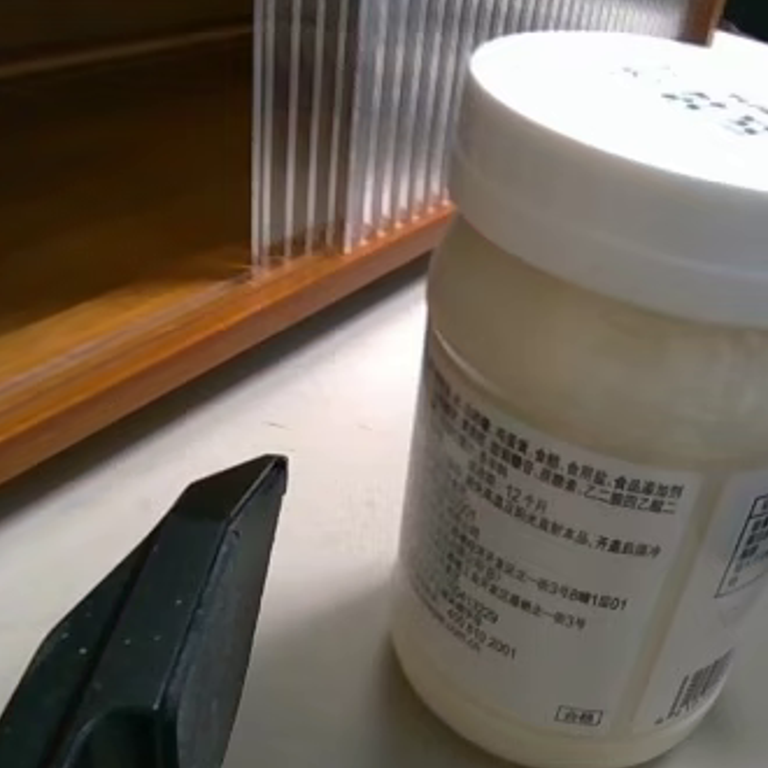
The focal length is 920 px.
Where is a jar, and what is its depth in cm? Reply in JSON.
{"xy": [678, 245], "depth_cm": 9.4}
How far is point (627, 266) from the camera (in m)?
0.096
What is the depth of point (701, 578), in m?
0.117
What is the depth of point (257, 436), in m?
0.205
